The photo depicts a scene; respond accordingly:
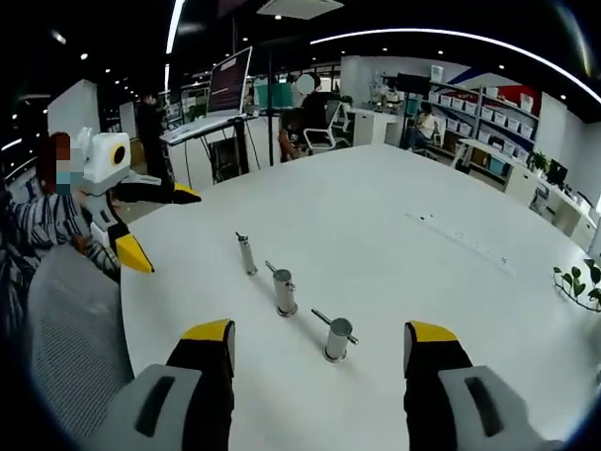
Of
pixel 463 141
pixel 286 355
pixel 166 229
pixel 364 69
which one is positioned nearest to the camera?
pixel 286 355

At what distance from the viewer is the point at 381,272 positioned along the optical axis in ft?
0.953

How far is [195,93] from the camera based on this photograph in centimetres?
376.3

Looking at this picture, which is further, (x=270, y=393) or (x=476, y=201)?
(x=476, y=201)

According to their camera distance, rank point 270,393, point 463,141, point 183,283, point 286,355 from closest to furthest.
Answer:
point 270,393 < point 286,355 < point 183,283 < point 463,141

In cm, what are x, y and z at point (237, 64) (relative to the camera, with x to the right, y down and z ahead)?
(-22.1, -55.3, 53.8)

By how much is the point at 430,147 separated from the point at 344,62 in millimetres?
3423

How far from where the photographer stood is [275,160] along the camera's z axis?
7.001 ft

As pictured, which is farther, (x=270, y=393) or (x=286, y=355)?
(x=286, y=355)

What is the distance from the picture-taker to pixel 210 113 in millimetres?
740

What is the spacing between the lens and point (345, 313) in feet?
0.782

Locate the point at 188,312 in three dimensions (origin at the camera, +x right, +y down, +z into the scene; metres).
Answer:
(-0.153, 0.115, 0.236)

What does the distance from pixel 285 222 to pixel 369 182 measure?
0.294 metres

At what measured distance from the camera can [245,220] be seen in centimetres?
41.4

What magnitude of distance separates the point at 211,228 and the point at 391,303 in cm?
34.7

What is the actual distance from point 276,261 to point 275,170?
0.399 metres

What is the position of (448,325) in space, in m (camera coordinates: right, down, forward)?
(0.193, 0.131, 0.200)

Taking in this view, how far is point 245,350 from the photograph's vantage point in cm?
19.8

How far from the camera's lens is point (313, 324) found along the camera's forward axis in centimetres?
22.7

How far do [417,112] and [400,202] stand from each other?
12.021ft

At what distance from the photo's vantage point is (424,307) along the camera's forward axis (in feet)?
0.762

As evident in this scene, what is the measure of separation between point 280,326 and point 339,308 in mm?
77

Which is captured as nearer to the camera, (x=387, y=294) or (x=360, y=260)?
(x=387, y=294)
